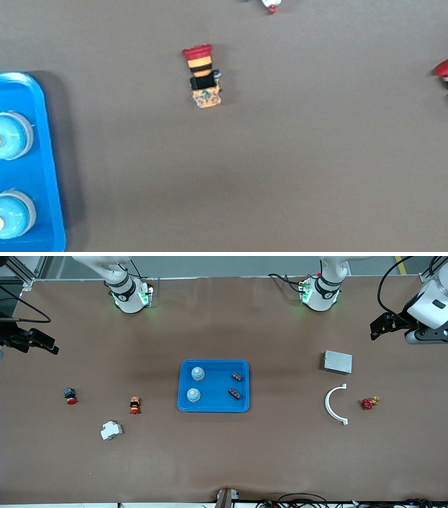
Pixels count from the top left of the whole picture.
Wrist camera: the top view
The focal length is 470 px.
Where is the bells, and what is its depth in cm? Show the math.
Location: (8, 137)
Opposite edges: (5, 112), (5, 160)
Apparent size = 160 - 112 = 48 px
True size ≈ 6.1 cm
Distance from the camera = focal length · true size / apparent size = 470 · 6.1 / 48 = 59.7 cm
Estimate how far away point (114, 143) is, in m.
0.63
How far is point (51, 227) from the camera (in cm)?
64.9
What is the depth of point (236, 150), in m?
0.62
